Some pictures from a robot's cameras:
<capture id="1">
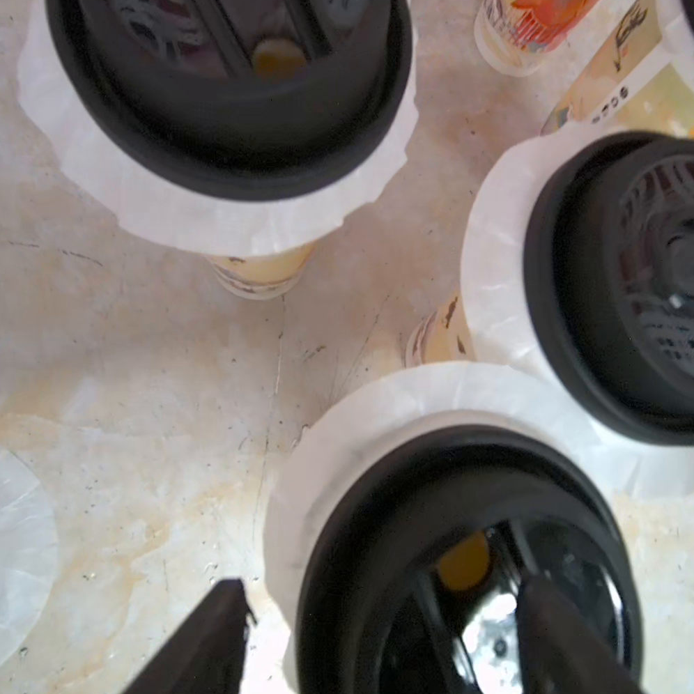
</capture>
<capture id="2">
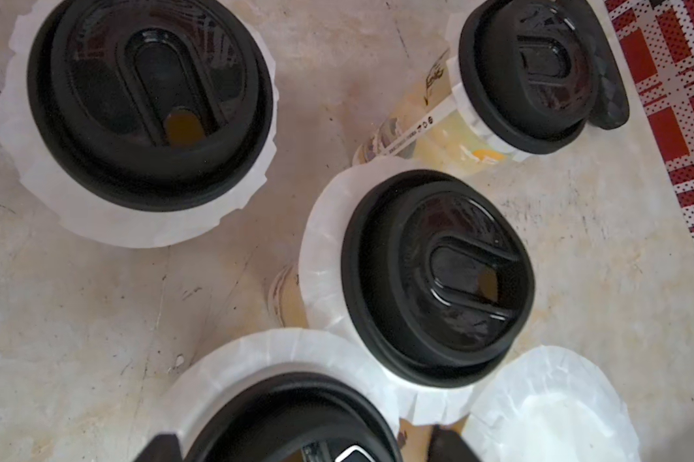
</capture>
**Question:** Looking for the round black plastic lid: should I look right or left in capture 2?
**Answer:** Right

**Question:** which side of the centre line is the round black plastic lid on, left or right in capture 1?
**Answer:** Left

